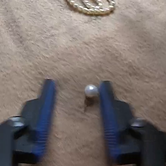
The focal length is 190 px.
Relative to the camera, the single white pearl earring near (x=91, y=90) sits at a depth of 126 mm.
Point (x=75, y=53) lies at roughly 137 mm from the camera.
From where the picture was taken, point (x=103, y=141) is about 120 mm away.
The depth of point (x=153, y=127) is 83 mm.
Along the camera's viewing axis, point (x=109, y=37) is 145 mm out.
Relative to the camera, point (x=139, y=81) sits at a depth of 136 mm.
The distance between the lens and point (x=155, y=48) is 147 mm.
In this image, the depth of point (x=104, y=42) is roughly 143 mm.
